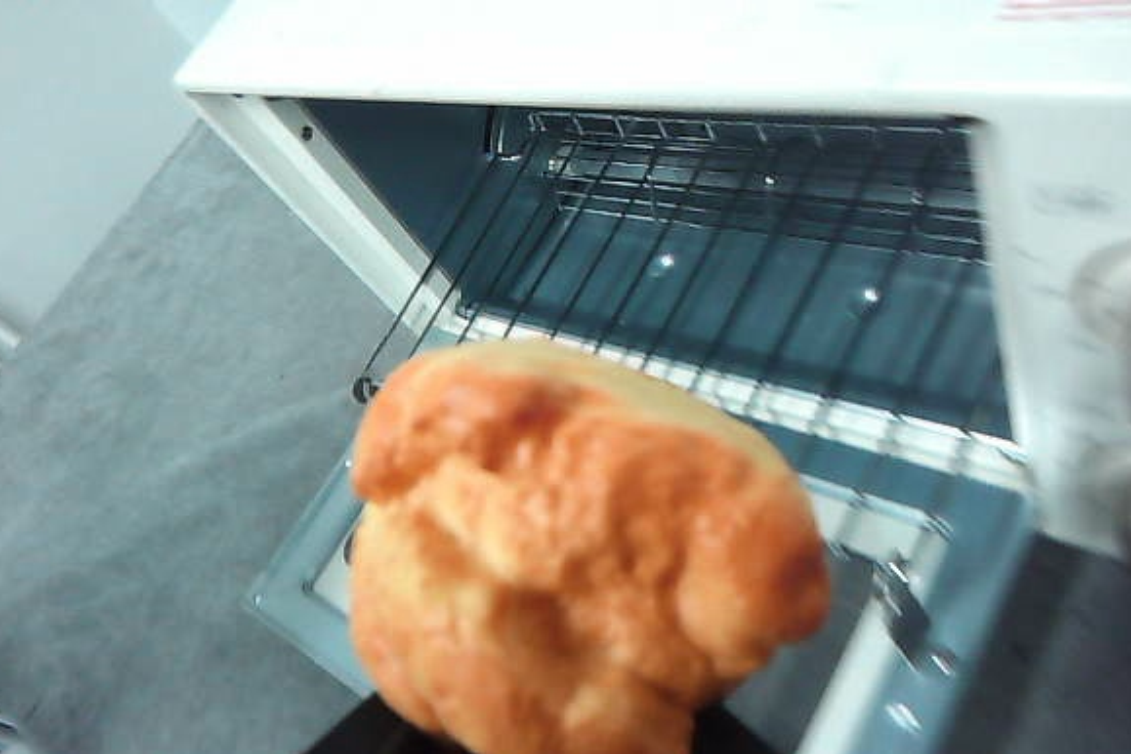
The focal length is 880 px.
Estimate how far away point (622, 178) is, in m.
0.447
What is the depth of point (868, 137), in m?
0.385
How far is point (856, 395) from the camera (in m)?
0.340
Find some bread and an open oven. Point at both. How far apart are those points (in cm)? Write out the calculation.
Bread: at (577, 577), depth: about 8.2 cm
Open oven: at (674, 47), depth: about 19.4 cm
Gap in the image plane: about 10.5 cm
Depth gap = 19.4 - 8.2 = 11.2 cm
Straight-line distance = sqrt(gap in the image plane^2 + depth gap^2) = sqrt(10.5^2 + 11.2^2) = 15.4 cm
